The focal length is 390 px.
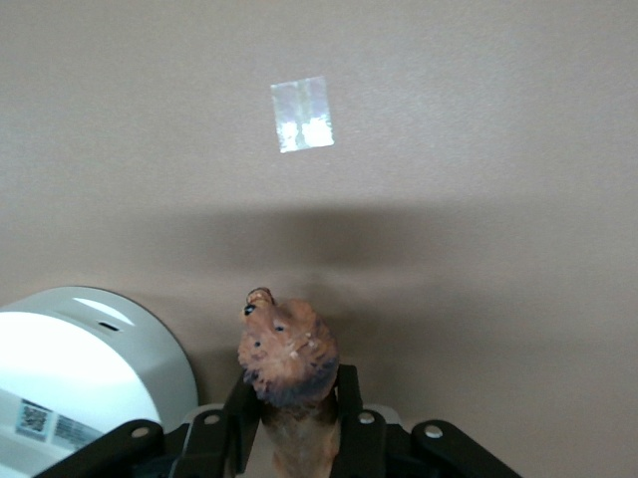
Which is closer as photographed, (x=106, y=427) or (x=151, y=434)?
(x=151, y=434)

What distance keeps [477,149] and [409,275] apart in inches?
2.48

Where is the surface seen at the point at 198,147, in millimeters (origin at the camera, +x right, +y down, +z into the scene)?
(-56, -43, 175)

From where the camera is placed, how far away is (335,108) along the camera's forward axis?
6.64 inches

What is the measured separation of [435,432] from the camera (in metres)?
0.107

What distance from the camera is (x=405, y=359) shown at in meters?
0.186

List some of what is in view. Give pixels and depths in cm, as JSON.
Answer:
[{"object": "white round-based stand", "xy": [81, 369], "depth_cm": 15.8}, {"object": "lion statue", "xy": [287, 360], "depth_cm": 11.9}]

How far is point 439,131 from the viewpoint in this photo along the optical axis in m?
0.168

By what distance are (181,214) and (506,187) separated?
0.486 ft

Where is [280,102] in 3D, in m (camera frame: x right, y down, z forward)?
(-0.018, -0.062, 0.169)

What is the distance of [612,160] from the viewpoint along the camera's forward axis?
165mm

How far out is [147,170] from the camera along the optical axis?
0.178 meters

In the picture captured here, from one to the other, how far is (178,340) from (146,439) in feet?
0.293

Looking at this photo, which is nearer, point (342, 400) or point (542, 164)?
point (342, 400)

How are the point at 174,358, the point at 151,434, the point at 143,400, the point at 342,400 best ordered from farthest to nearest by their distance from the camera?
the point at 174,358 > the point at 143,400 > the point at 342,400 > the point at 151,434

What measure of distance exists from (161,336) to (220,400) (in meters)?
0.046

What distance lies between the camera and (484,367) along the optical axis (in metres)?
0.184

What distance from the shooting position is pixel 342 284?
0.182m
